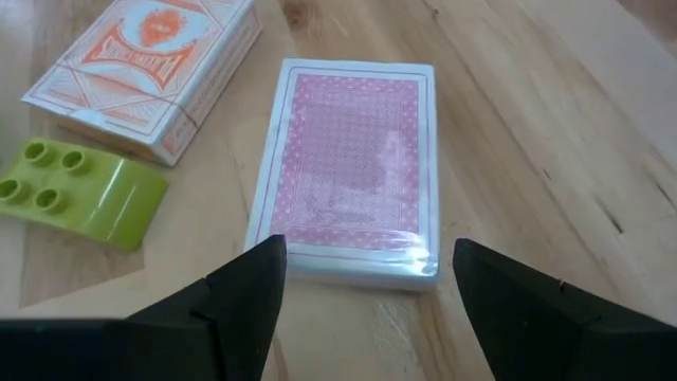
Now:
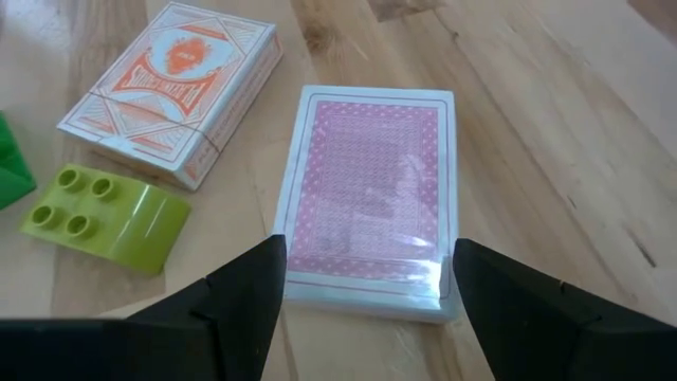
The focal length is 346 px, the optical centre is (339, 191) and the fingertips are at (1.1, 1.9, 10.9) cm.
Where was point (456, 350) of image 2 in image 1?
[437, 317]
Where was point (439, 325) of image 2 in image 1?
[421, 292]
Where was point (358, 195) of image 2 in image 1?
[339, 166]
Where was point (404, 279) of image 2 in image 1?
[387, 247]
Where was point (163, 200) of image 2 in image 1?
[139, 175]
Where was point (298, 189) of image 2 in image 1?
[279, 162]
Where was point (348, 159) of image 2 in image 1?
[329, 131]
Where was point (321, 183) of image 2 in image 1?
[302, 155]
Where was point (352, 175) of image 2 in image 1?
[333, 147]
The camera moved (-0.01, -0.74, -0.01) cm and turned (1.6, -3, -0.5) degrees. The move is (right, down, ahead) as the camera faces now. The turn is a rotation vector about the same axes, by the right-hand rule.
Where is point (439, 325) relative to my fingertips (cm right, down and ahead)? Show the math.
In image 1: (421, 292)
Lens distortion: small
Corrected for the turn = (421, 292) rotated by (-1.6, 3, 0.5) degrees = (440, 305)
Disparity in y = 305 − 325 = -20 px
Pixels from centre = 305 − 191 = 114 px
Depth = (focal length × move down − pixels from centre × move ahead) / disparity = (346 × (-0.74) − 114 × (-0.01)) / (-20) = (-256.04 − (-1.14)) / (-20) = -254.9 / (-20) = 12.7 cm
Right of the camera = (x − centre x) × depth / focal length = (439 − 339) × 12.7 / 346 = 3.7 cm
Down from the camera = (y − centre y) × depth / focal length = (325 − 191) × 12.7 / 346 = 4.9 cm
From the fingertips = (right, down, depth) − fingertips = (3.7, 4.9, 12.7) − (1.1, 1.9, 10.9) = (2.6, 3.0, 1.8) cm
Between the fingers? no
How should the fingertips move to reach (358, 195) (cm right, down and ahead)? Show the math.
In image 1: (339, 166)
Lens distortion: small
Corrected for the turn = (339, 166) rotated by (-1.6, 3, 0.5) degrees = (357, 176)
Disparity in y = 176 − 195 = -19 px
Pixels from centre = 176 − 191 = -15 px
Depth = (focal length × move down − pixels from centre × move ahead) / disparity = (346 × (-0.74) − (-15) × (-0.01)) / (-19) = (-256.04 − 0.15) / (-19) = -256.19 / (-19) = 13.5 cm
Right of the camera = (x − centre x) × depth / focal length = (358 − 339) × 13.5 / 346 = 0.7 cm
Down from the camera = (y − centre y) × depth / focal length = (195 − 191) × 13.5 / 346 = 0.2 cm
From the fingertips = (right, down, depth) − fingertips = (0.7, 0.2, 13.5) − (1.1, 1.9, 10.9) = (-0.4, -1.7, 2.6) cm
Between the fingers? no
